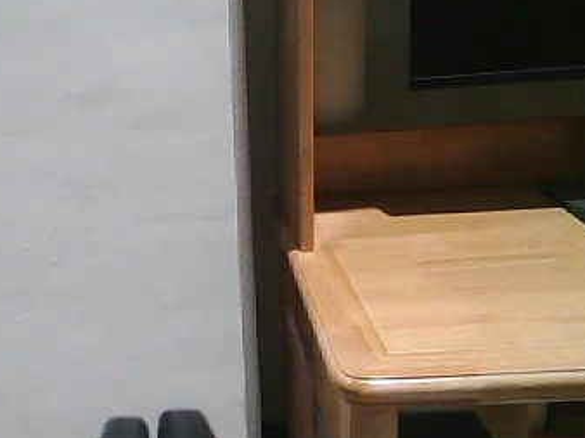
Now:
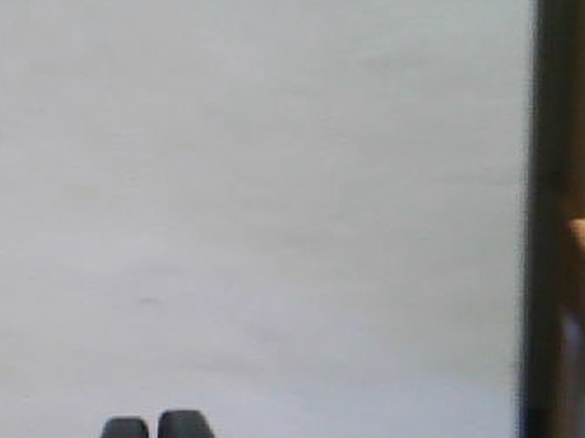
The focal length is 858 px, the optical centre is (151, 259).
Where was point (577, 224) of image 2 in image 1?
[292, 255]
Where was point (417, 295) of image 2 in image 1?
[143, 338]
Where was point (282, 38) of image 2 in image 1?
out of view
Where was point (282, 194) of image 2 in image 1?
out of view
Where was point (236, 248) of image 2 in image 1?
out of view
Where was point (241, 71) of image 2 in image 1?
out of view
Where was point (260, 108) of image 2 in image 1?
out of view
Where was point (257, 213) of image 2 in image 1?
out of view
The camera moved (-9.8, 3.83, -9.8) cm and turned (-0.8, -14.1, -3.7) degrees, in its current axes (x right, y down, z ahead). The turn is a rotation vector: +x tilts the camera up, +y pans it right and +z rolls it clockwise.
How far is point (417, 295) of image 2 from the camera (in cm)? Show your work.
Same point in image 1: (143, 338)
Lens distortion: small
Without the rotation = (143, 338) rotated by (0.8, 14.1, 3.7) degrees = (353, 334)
Parallax in x = 353 - 417 = -64 px
Pixels from centre = 353 - 151 = 202 px
Depth = (focal length × move right - pixels from centre × move ahead) / parallax = (858 × (-9.8) - 202 × (-9.8)) / (-64) = (-8408.4 - (-1979.6)) / (-64) = -6428.8 / (-64) = 100.5 cm
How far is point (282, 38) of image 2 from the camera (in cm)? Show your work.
Same point in image 1: out of view, so can't triangulate
Depth ≈ 96.6 cm
